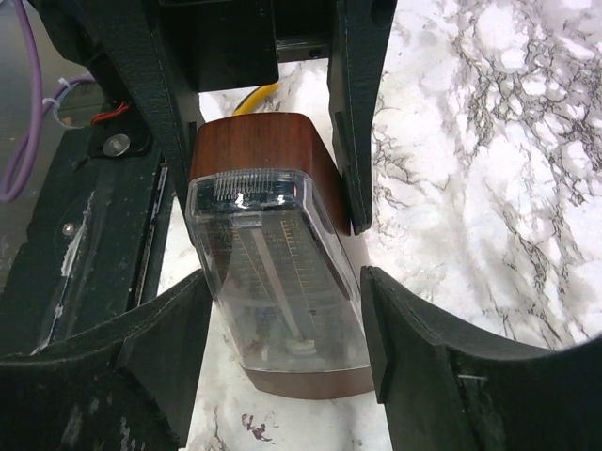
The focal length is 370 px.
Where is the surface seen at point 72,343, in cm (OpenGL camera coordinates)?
(-4.9, -2.4, -7.7)

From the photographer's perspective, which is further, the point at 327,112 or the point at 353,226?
the point at 327,112

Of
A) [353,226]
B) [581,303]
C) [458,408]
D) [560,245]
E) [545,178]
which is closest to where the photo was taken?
[458,408]

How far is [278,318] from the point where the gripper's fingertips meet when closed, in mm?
20

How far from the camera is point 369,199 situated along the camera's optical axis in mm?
146

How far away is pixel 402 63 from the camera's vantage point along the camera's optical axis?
40.2cm

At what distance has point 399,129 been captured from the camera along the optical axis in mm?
359

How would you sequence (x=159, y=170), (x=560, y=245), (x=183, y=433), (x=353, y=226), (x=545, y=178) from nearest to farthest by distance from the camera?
1. (x=183, y=433)
2. (x=353, y=226)
3. (x=560, y=245)
4. (x=545, y=178)
5. (x=159, y=170)

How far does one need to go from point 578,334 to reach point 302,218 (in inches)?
9.79

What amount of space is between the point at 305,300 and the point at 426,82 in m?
0.325

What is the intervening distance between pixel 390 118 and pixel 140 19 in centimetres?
29.4

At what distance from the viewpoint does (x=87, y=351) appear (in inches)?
2.74

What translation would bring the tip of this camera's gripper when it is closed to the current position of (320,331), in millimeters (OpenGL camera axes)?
(13, -26, -14)

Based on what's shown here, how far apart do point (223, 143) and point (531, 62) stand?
1.304 ft

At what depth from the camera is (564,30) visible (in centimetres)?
39.2

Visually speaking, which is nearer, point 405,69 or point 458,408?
point 458,408

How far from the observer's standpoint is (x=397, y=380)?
95mm

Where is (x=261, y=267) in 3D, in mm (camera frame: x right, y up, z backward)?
(-14, -13, -127)

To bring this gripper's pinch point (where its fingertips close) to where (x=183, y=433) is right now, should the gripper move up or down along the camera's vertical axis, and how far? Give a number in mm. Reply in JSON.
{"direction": "down", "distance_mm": 41}

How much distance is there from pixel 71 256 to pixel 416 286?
307 mm

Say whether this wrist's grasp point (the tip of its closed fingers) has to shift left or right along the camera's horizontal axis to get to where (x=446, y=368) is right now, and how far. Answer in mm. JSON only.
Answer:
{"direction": "right", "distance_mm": 30}

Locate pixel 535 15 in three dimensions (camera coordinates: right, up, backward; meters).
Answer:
(0.260, 0.239, -0.409)

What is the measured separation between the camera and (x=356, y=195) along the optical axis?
14.3 cm

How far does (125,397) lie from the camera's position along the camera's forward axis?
0.073 meters

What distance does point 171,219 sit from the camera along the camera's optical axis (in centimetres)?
34.7

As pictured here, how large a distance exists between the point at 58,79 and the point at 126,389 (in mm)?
529

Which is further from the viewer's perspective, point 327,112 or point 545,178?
point 327,112
